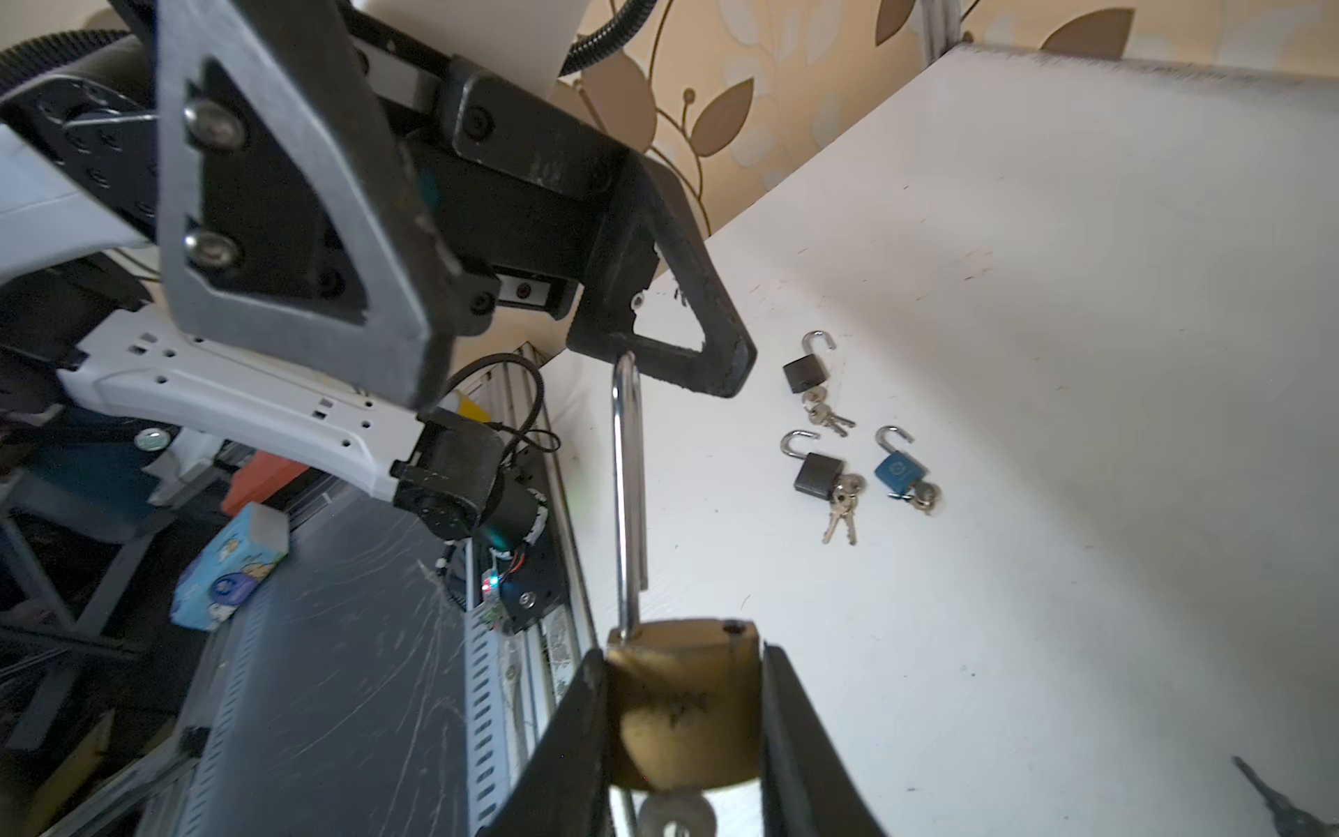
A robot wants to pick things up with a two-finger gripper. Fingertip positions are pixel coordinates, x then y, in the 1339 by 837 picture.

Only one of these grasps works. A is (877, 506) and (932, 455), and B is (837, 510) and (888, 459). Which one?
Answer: A

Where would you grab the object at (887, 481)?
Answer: [[878, 502], [930, 460]]

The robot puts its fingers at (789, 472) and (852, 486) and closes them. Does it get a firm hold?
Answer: Yes

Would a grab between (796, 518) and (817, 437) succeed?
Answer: Yes

